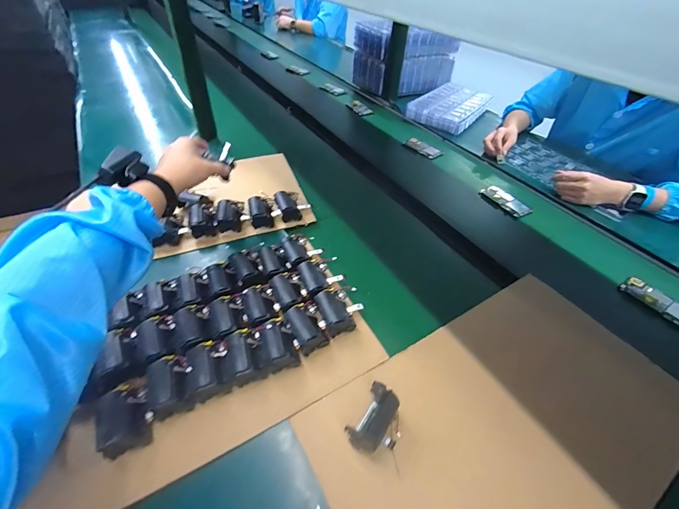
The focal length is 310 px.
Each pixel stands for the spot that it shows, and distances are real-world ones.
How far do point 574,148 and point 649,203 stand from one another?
350 millimetres

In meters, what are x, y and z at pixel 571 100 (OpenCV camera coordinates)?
(0.744, -0.495, 1.007)

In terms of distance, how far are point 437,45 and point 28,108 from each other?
5.736ft

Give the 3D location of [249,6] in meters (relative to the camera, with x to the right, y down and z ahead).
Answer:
(-0.639, -1.762, 2.229)

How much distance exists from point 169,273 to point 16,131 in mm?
1470

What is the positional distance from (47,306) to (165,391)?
0.18 metres

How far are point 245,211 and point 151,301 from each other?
0.27m

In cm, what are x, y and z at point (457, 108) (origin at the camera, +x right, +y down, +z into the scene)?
(42.3, -52.2, 112.0)

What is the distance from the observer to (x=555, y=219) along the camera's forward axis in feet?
2.66

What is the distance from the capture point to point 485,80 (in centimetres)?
123.8

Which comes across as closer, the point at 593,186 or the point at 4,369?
the point at 4,369

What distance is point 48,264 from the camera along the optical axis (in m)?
0.28

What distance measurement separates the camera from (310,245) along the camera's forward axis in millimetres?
610

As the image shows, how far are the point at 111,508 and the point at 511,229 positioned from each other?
0.88m

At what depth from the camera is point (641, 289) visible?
1.981ft

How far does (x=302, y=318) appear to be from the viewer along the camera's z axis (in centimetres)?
47.0

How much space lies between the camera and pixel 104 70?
1.46 m

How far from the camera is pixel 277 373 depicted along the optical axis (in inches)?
17.85

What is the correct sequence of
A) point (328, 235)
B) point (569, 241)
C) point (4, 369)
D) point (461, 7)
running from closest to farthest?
point (461, 7) → point (4, 369) → point (328, 235) → point (569, 241)

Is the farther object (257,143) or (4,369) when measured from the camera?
(257,143)

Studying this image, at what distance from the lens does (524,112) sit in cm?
107.4

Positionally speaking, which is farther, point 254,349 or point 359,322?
point 359,322

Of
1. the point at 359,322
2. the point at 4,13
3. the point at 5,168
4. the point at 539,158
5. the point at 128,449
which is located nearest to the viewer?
the point at 128,449
